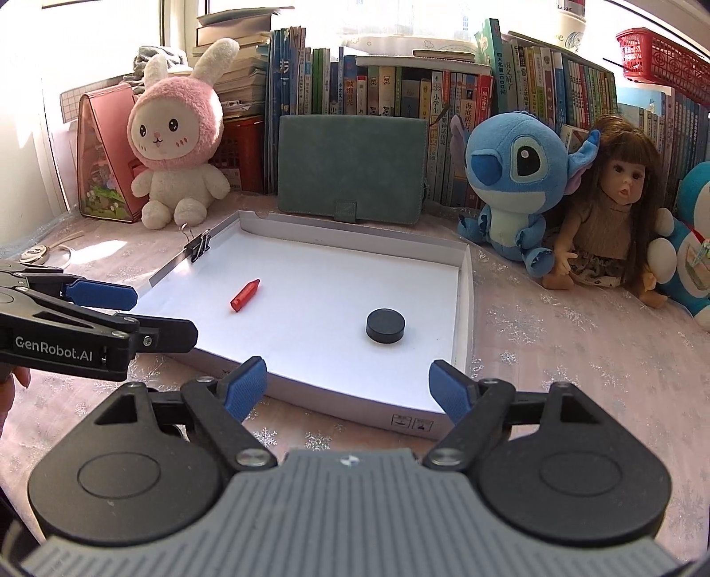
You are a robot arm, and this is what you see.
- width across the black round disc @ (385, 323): 1.3 in
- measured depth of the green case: 17.5 in
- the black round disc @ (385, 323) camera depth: 11.1 in
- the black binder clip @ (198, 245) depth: 13.8 in
